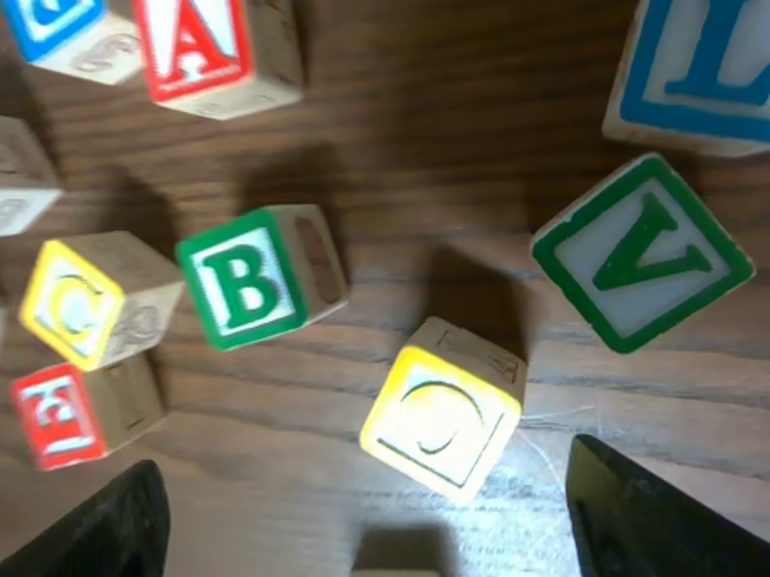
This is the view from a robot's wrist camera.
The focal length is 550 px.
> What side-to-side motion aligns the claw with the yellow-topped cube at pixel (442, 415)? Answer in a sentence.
It's 2.1 cm to the right.
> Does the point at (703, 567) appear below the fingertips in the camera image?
Yes.
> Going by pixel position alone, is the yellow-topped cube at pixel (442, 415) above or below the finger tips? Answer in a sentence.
The yellow-topped cube at pixel (442, 415) appears above the finger tips in the photo.
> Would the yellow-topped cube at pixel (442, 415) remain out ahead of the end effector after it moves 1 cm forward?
yes
